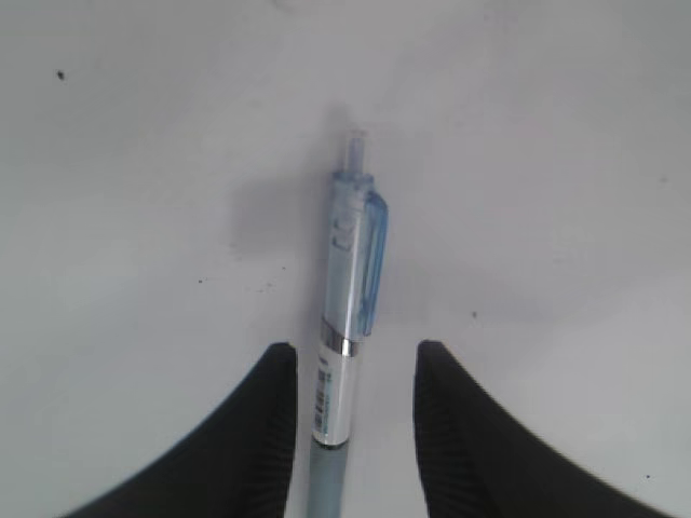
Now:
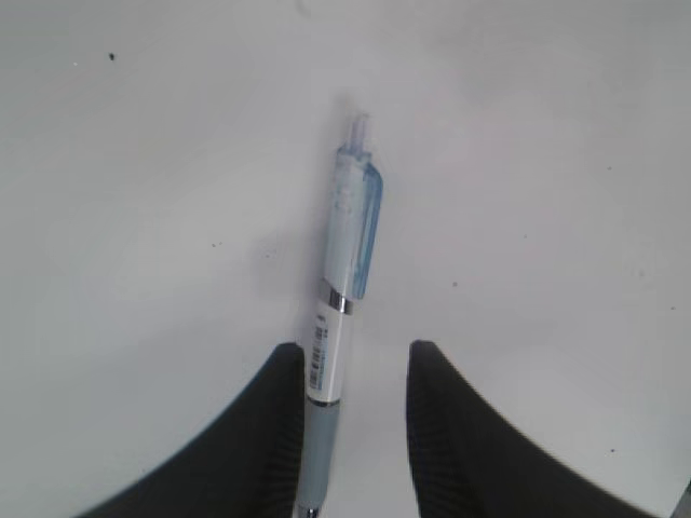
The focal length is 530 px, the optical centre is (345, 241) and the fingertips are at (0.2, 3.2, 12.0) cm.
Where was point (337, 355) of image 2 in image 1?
[342, 398]
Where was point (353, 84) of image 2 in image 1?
[347, 95]
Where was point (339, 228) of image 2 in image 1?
[338, 266]
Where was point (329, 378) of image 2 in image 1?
[335, 421]
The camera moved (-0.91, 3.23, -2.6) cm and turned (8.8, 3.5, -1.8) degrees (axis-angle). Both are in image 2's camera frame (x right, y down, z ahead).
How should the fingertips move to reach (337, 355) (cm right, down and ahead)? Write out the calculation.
Match in image 1: (342, 398)
Lens distortion: small
Without the rotation = (342, 398) rotated by (-8.8, -3.5, 1.8) degrees = (302, 491)
Shift in y = 491 - 355 = 136 px
Pixels from centre = 491 - 241 = 250 px
Depth = (focal length · move down - pixels from centre · move ahead) / shift = (530 · 3.23 - 250 · (-2.6)) / 136 = (1711.9 - (-650)) / 136 = 2361.9 / 136 = 17.4 cm
Right of the camera = (x - centre x) · depth / focal length = (337 - 345) · 17.4 / 530 = -0.3 cm
Down from the camera = (y - centre y) · depth / focal length = (355 - 241) · 17.4 / 530 = 3.7 cm
From the fingertips = (right, down, depth) - fingertips = (-0.3, 3.7, 17.4) - (0.2, 3.2, 12.0) = (-0.5, 0.5, 5.4) cm
If I closed now, would that point be between the fingertips? no
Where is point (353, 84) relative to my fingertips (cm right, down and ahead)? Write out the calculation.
Match in image 1: (347, 95)
Lens distortion: small
Without the rotation = (347, 95) rotated by (-8.8, -3.5, 1.8) degrees = (318, 179)
Shift in y = 179 - 84 = 95 px
Pixels from centre = 179 - 241 = -62 px
Depth = (focal length · move down - pixels from centre · move ahead) / shift = (530 · 3.23 - (-62) · (-2.6)) / 95 = (1711.9 - 161.2) / 95 = 1550.7 / 95 = 16.3 cm
Right of the camera = (x - centre x) · depth / focal length = (353 - 345) · 16.3 / 530 = 0.2 cm
Down from the camera = (y - centre y) · depth / focal length = (84 - 241) · 16.3 / 530 = -4.8 cm
From the fingertips = (right, down, depth) - fingertips = (0.2, -4.8, 16.3) - (0.2, 3.2, 12.0) = (0.0, -8.0, 4.3) cm
If I closed now, would that point be between the fingertips? no
